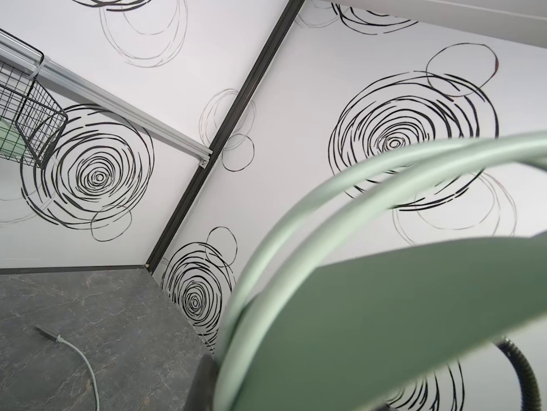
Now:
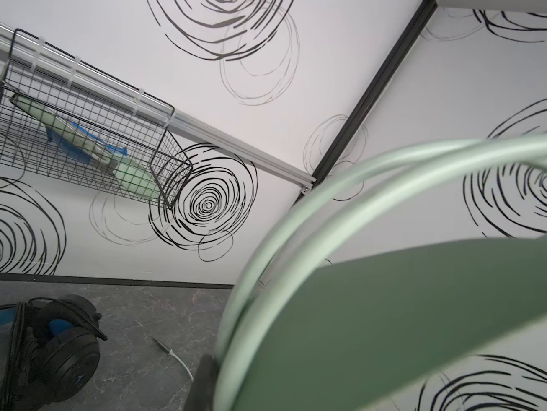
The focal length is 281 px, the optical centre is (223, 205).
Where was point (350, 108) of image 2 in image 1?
[240, 83]
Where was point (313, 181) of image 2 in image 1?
[210, 154]
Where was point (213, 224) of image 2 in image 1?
[107, 199]
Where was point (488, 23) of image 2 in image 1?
[342, 15]
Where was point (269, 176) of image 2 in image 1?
[165, 147]
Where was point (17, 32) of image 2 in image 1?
out of view
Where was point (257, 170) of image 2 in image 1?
[152, 139]
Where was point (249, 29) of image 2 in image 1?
out of view
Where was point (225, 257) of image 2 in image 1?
[124, 236]
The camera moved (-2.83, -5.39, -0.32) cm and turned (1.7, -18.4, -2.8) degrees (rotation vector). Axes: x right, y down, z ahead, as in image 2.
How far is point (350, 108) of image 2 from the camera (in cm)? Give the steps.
Match in image 1: (240, 83)
Lens distortion: small, but non-square pixels can throw off triangulation
Depth ~ 82.1 cm
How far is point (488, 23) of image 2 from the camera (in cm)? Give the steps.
Match in image 1: (342, 15)
Lens distortion: small, but non-square pixels can throw off triangulation
Depth ~ 64.7 cm
